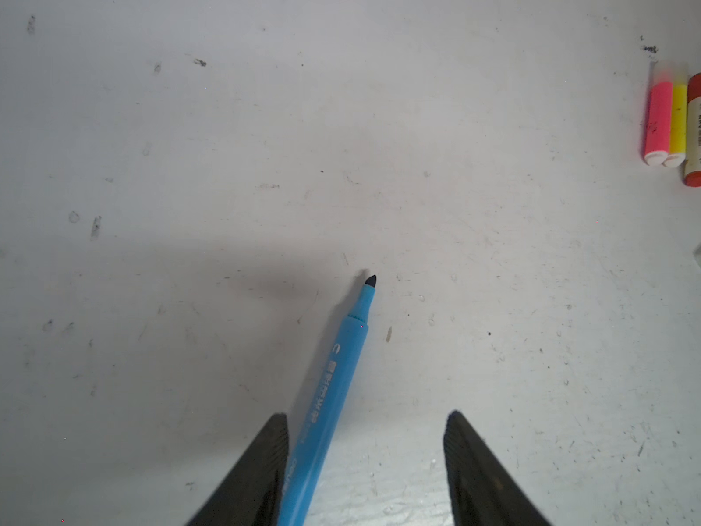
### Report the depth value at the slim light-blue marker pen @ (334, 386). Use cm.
15

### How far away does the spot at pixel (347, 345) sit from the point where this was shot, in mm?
152

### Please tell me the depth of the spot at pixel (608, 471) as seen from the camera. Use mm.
180

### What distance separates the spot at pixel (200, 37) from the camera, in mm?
190

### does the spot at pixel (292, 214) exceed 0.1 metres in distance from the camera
yep

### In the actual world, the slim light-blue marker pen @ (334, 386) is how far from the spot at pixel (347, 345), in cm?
2

